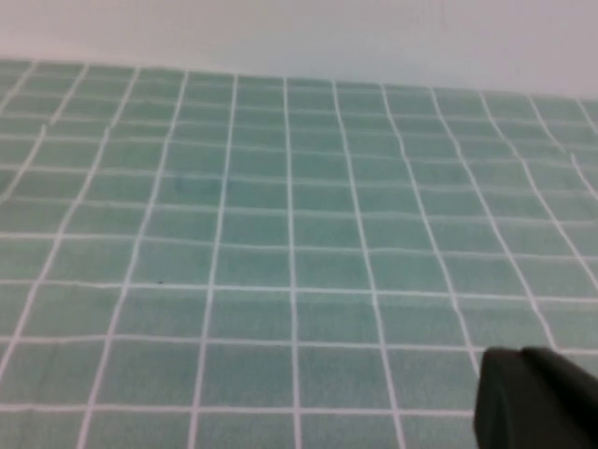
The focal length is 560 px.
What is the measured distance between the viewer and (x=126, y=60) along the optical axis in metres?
0.573

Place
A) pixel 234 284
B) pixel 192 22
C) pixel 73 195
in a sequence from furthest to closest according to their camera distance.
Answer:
pixel 192 22 > pixel 73 195 > pixel 234 284

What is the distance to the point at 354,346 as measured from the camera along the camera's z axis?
31.0 cm

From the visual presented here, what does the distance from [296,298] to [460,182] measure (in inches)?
7.63

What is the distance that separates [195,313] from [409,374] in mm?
121

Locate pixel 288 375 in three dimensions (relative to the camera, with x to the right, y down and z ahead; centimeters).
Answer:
(-0.2, 7.4, 29.1)

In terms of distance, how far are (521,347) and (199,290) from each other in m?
0.187

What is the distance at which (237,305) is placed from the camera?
1.070ft

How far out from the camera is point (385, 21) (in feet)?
1.811

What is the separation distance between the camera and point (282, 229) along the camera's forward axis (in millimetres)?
386

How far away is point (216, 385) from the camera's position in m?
0.282

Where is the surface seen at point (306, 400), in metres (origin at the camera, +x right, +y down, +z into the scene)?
(0.008, 0.084, 0.281)

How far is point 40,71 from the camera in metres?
0.547

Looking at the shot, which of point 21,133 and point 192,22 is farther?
point 192,22

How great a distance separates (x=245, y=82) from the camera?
1.862 feet

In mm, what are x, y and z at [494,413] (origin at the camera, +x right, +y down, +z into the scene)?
(36, 33, 102)

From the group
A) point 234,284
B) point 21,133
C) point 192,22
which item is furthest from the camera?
point 192,22

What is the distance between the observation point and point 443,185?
448 mm

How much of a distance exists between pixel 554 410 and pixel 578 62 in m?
0.590

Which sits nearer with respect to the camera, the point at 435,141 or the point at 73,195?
the point at 73,195

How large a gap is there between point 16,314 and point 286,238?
166 millimetres

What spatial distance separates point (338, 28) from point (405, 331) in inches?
13.68

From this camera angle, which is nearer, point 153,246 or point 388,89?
point 153,246
